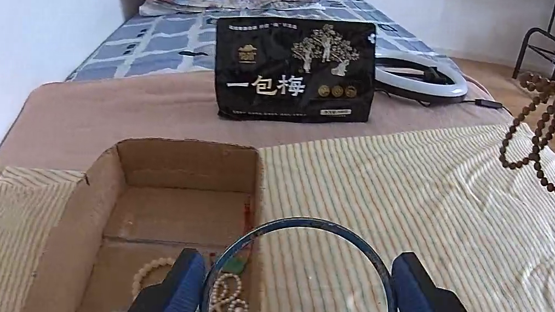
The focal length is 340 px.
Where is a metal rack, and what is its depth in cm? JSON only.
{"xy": [551, 55], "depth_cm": 154.3}
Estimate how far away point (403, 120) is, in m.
0.53
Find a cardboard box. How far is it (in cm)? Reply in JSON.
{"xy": [149, 200], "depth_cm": 34.2}
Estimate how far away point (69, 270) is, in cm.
23.5
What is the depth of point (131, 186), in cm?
35.2
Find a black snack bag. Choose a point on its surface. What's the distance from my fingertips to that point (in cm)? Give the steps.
Where the fingertips would meet: at (294, 257), depth ≈ 13.1 cm
Black snack bag: at (277, 69), depth ≈ 47.0 cm
Ahead = object depth − fingertip depth = 47.0 − 13.1 = 33.9 cm
Right of the fingertips ≈ -2.5 cm
Down from the fingertips ≈ -17.8 cm
Total distance = √(ahead² + right² + down²) = √(33.9² + (-2.5)² + (-17.8)²) = 38.4 cm
